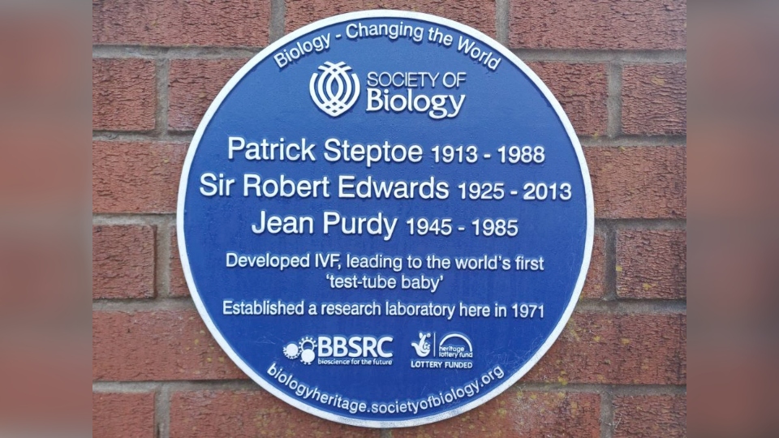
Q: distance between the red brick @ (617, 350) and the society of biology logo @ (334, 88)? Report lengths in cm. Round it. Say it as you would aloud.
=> Thirty-eight centimetres
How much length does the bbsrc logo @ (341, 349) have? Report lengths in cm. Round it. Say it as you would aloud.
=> Eleven centimetres
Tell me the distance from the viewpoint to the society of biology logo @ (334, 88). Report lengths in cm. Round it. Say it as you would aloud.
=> Fifty-two centimetres
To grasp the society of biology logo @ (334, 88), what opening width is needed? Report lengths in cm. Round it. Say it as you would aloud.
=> Five centimetres
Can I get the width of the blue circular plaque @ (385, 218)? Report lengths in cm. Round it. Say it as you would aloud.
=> Forty-one centimetres
